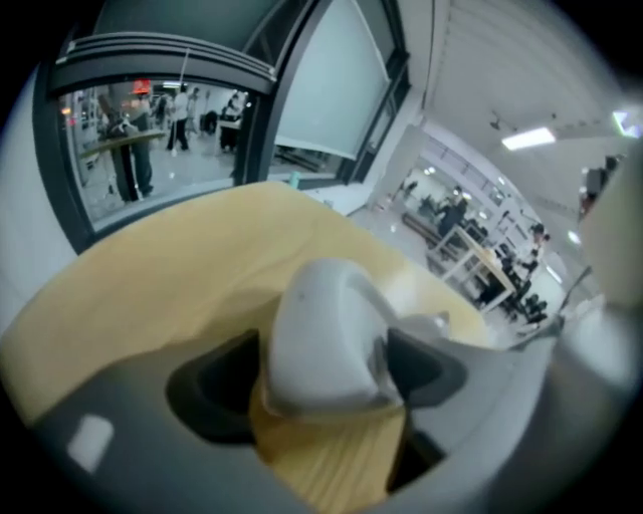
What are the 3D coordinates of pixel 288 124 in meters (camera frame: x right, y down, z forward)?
(-0.219, -0.838, 0.770)

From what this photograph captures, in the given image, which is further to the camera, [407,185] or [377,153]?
[407,185]

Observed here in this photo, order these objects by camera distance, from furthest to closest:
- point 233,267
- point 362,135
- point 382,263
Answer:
point 362,135
point 382,263
point 233,267

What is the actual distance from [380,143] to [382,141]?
5.3 centimetres

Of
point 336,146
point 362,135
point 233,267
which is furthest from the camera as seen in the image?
point 362,135

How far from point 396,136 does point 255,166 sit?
2758 millimetres

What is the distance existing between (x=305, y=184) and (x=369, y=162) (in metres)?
1.91

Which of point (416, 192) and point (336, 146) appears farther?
point (416, 192)

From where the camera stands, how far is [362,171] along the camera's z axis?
104.79 inches

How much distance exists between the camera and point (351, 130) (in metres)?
1.36

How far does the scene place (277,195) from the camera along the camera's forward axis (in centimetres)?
26.8

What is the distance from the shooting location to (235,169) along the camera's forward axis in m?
0.81

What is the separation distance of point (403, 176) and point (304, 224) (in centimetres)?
302.2

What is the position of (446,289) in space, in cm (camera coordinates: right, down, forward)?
(25.8, 6.9, 26.3)

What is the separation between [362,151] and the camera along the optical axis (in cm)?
182.6

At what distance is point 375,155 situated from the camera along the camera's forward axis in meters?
2.45

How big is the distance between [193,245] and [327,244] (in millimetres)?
171

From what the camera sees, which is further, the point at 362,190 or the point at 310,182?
the point at 362,190

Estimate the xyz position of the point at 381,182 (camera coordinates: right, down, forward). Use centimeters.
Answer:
(109.8, -141.9, 261.0)

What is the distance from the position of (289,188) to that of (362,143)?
2.11 meters

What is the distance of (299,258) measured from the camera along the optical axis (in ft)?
0.60

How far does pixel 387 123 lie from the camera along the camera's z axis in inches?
81.14

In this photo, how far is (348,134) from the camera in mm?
1369
